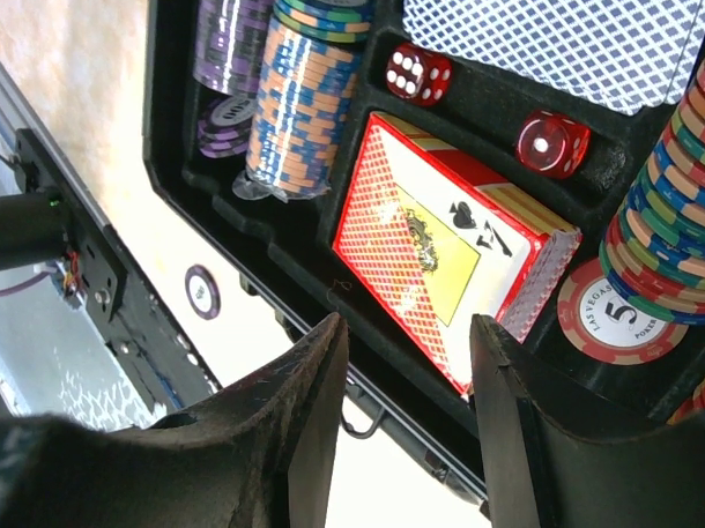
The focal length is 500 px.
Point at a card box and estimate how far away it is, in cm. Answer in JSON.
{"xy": [431, 251], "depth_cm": 17.8}
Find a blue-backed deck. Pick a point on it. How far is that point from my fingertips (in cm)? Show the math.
Where the fingertips would meet: pixel (411, 323), depth ≈ 14.9 cm
Blue-backed deck: pixel (581, 25), depth ≈ 13.9 cm
Ahead = object depth − fingertip depth = 13.9 − 14.9 = -1.0 cm
Right of the fingertips ≈ 4.8 cm
Down from the fingertips ≈ -8.4 cm
Straight-line distance = √(ahead² + right² + down²) = √((-1.0)² + 4.8² + (-8.4)²) = 9.7 cm
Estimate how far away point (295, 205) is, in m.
0.24
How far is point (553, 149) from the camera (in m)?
0.16
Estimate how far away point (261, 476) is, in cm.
6.5
